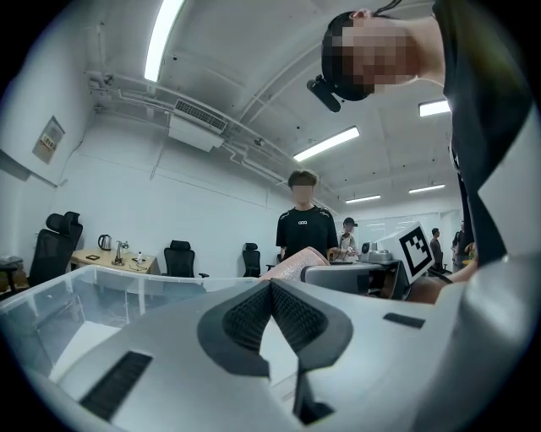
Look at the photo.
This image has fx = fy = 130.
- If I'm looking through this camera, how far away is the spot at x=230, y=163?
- The spot at x=230, y=163 lies at roughly 283.6 cm from the camera.
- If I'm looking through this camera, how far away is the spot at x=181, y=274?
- The spot at x=181, y=274 lies at roughly 165.9 cm from the camera.
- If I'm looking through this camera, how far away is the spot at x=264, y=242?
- The spot at x=264, y=242 lies at roughly 320.4 cm from the camera.
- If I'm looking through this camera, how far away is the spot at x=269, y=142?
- The spot at x=269, y=142 lies at roughly 212.0 cm from the camera.
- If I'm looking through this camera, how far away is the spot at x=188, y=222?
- The spot at x=188, y=222 lies at roughly 210.1 cm from the camera.
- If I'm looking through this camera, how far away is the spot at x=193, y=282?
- The spot at x=193, y=282 lies at roughly 39.7 cm from the camera.
